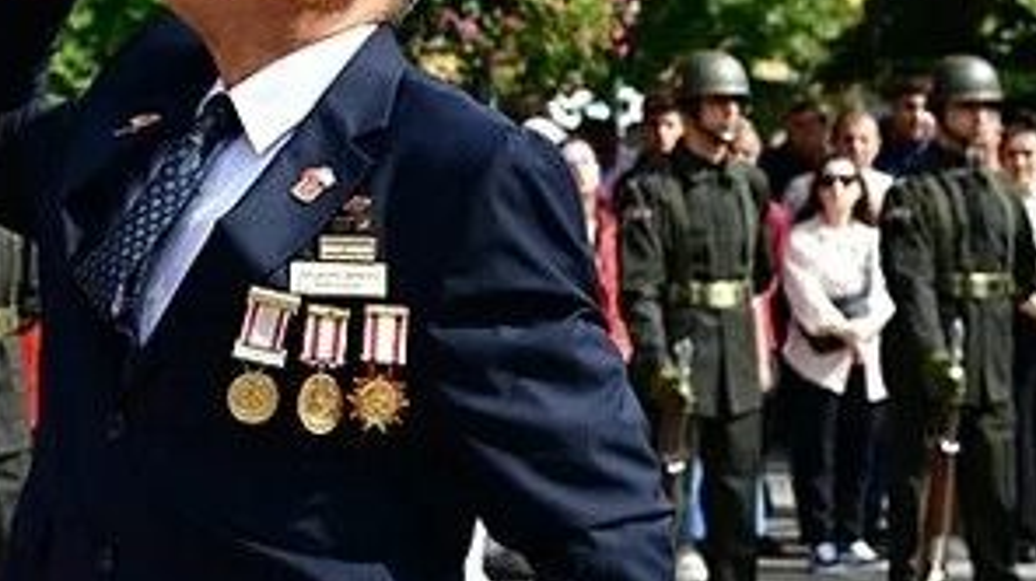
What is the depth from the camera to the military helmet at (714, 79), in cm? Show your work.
Edge pixels: (676, 77), (749, 77)
Real size across the line of sight ≈ 24.0 cm
Size in pixels = 749 - 676 = 73 px
Focal length ≈ 3360 px
Distance = focal length * real size / size in pixels = 3360 * 24.0 / 73 = 1104.7 cm
